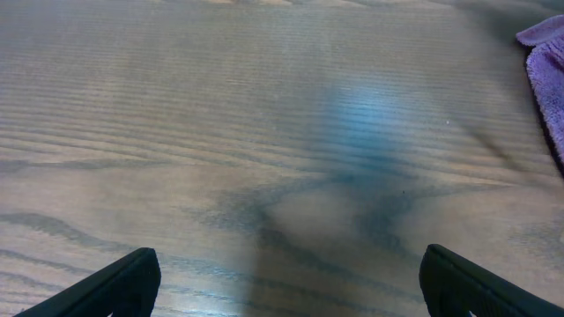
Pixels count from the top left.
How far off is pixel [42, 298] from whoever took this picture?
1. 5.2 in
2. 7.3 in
2
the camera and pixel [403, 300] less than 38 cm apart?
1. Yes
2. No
1
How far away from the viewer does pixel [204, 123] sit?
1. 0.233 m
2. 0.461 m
1
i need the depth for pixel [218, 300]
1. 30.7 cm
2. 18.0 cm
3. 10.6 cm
2
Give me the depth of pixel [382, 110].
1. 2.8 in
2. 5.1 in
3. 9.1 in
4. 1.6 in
3
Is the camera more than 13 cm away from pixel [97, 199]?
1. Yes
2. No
1
